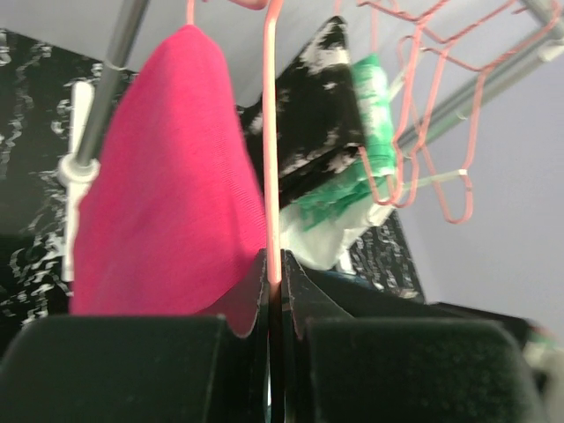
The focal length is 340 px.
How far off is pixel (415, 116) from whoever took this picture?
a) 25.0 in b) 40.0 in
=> b) 40.0 in
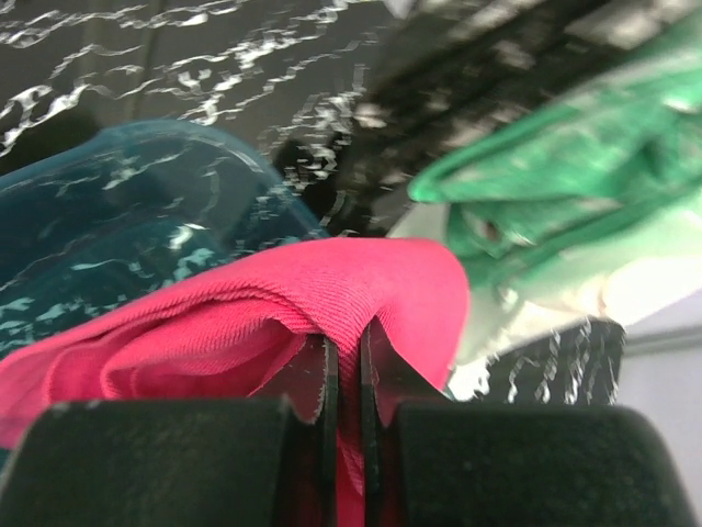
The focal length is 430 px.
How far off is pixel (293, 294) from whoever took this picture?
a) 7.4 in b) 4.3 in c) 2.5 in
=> b) 4.3 in
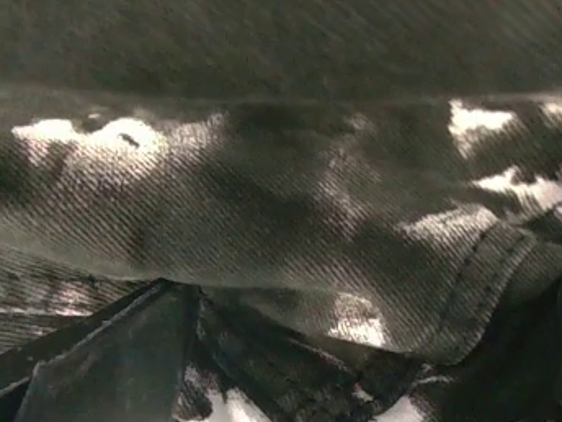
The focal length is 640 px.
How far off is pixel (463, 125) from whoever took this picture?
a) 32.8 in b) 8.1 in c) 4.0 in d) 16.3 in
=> c) 4.0 in
